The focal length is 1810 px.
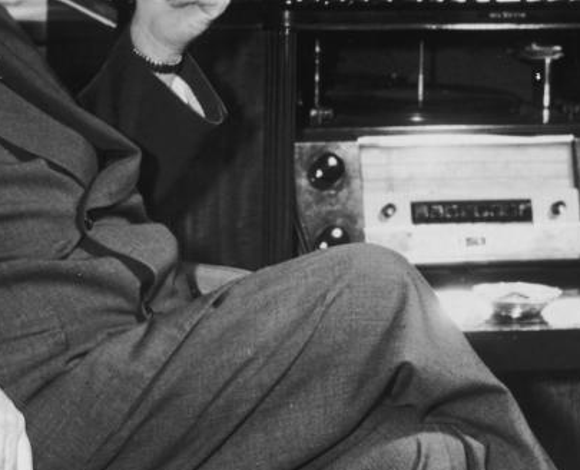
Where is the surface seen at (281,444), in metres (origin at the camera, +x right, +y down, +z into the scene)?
(-0.01, 0.22, 1.93)

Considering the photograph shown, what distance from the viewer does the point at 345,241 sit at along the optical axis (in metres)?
2.71

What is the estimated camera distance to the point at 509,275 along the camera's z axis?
279 centimetres

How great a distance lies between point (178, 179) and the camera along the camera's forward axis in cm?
253

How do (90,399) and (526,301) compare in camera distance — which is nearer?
(90,399)

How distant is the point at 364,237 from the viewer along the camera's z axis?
2.73 m

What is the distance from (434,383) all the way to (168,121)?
0.62m

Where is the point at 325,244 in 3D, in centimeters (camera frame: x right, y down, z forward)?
(5, 1, 270)

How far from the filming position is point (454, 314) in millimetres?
2611

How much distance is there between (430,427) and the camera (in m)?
1.94

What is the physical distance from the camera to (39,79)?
229 centimetres

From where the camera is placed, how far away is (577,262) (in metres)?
2.83

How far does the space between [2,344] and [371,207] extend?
0.87 meters

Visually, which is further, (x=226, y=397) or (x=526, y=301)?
(x=526, y=301)

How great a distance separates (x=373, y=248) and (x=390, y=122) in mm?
809

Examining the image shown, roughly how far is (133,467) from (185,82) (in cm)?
64

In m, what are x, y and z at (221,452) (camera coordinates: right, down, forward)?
(-0.07, 0.23, 1.95)

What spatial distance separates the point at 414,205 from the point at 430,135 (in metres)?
0.11

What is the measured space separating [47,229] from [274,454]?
15.8 inches

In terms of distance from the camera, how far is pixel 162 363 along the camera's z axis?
1943mm
